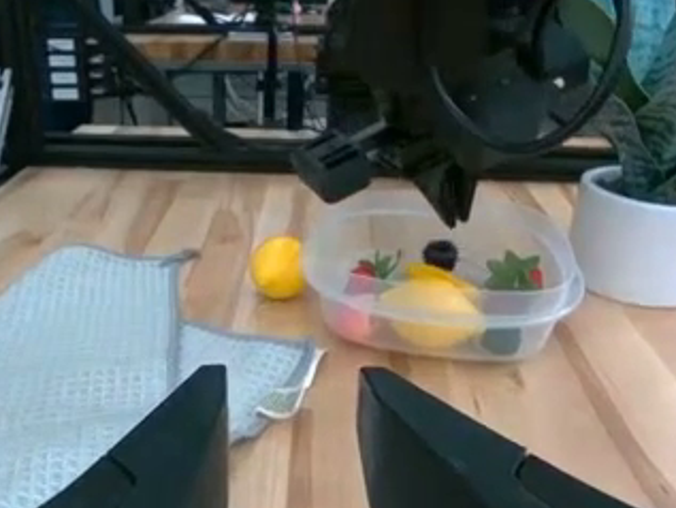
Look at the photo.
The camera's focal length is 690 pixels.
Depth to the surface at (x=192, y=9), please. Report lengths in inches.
Looks like 75.7 in.

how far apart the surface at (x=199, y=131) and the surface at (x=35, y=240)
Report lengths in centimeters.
It comes to 23.7 cm.

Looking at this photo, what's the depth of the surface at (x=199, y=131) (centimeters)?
Roughly 73.3 cm from the viewpoint.

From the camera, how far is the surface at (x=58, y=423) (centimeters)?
32.9 cm or so.

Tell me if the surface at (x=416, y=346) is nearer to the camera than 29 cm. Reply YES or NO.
NO

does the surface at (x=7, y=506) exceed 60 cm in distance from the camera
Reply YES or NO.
NO

